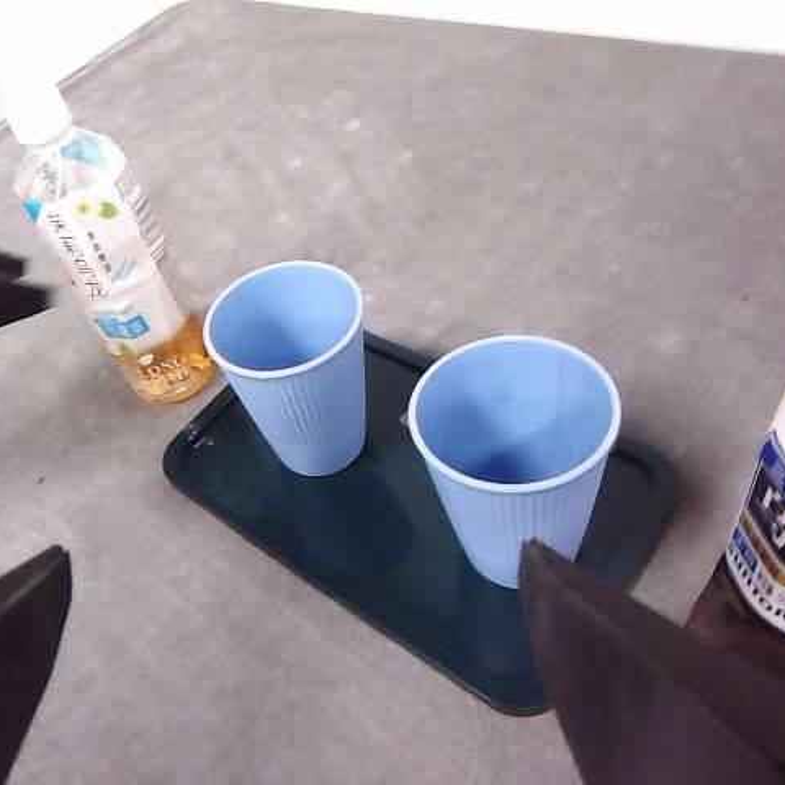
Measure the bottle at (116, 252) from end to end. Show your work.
Physical size ≈ 21.6 cm
Opposite edges: (22, 92), (197, 391)
Size in pixels = √((197 − 22)² + (391 − 92)²) = 346 px
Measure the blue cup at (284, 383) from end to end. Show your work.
Physical size ≈ 12.0 cm
Opposite edges: (281, 262), (287, 467)
Size in pixels = √((287 − 281)² + (467 − 262)²) = 205 px
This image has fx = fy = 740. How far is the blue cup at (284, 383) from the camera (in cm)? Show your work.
Depth = focal length × physical size / size in pixels = 740 × 12.0 / 205 = 43.3 cm
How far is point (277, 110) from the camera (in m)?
0.750
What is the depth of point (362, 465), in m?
0.438
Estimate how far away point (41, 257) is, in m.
0.677
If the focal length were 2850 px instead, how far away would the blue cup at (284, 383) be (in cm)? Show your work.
Depth = focal length × physical size / size in pixels = 2850 × 12.0 / 205 = 166.8 cm
